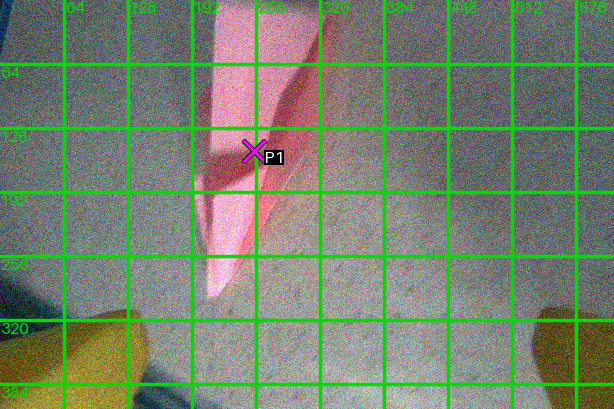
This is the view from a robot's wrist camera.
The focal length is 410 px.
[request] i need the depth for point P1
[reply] approx. 0.275 m
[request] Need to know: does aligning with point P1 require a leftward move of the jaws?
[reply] yes
